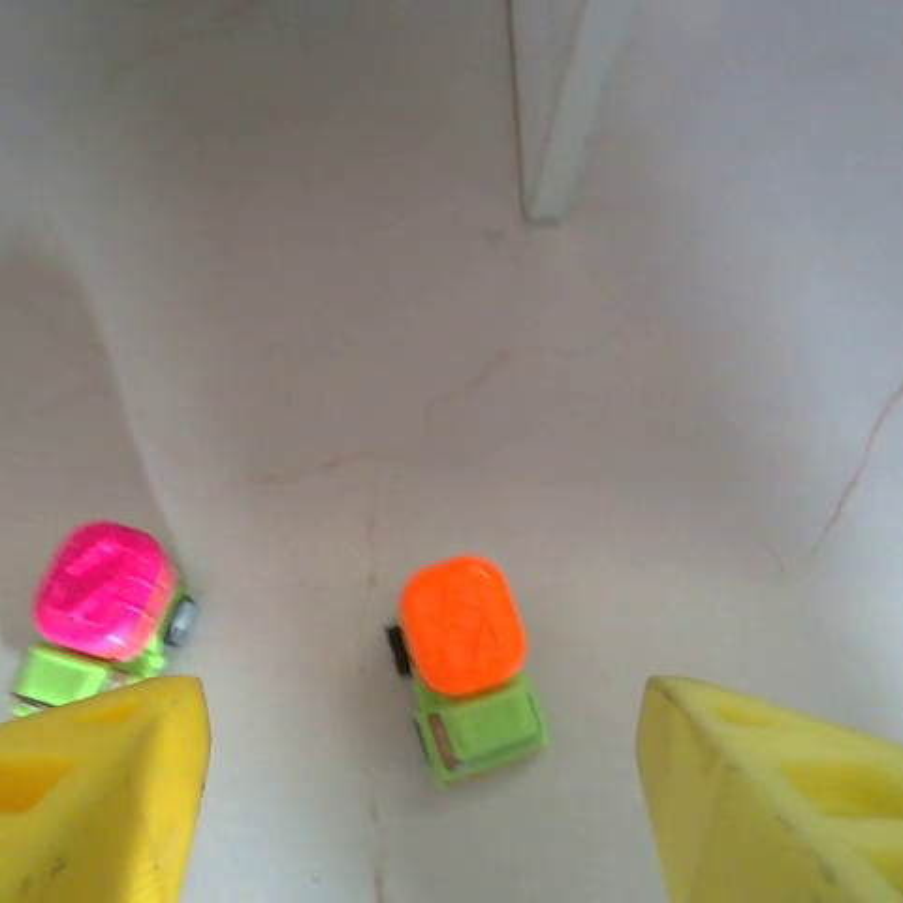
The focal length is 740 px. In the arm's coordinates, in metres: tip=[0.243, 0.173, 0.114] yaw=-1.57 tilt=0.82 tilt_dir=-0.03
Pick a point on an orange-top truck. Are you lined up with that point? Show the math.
Orange-top truck: pixel (467, 663)
Spot straight below the gripper: (412, 719)
Error right in the image ≈ 0.012 m
Error up in the image ≈ 0.011 m
Image right, in the arm's axes = (cos(yaw), sin(yaw)) = (cos(-1.57), sin(-1.57)) = (0.001, -1.000)
Image up, in the arm's axes = (-sin(yaw), cos(yaw)) = (1.000, 0.001)
Move = error right × image right + error up × image up = 0.012 × (0.001, -1.000) + 0.011 × (1.000, 0.001) = (0.011, -0.012) m
Target = tip + move = (0.243, 0.173) + (0.011, -0.012) = (0.254, 0.161) m
Length of the move = √(0.011² + (-0.012)²) = 0.016 m
Lined up (within 0.02 m)? 0.016 < 0.02, so yes
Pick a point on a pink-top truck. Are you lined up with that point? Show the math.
Pink-top truck: pixel (106, 606)
Spot straight below the gripper: (412, 719)
Error right in the image ≈ -0.067 m
Error up in the image ≈ 0.022 m
Image right, in the arm's axes = (cos(yaw), sin(yaw)) = (cos(-1.57), sin(-1.57)) = (0.001, -1.000)
Image up, in the arm's axes = (-sin(yaw), cos(yaw)) = (1.000, 0.001)
Move = error right × image right + error up × image up = -0.067 × (0.001, -1.000) + 0.022 × (1.000, 0.001) = (0.022, 0.067) m
Target = tip + move = (0.243, 0.173) + (0.022, 0.067) = (0.265, 0.240) m
Length of the move = √(0.022² + 0.067²) = 0.071 m
Lined up (within 0.02 m)? 0.071 ≥ 0.02, so no
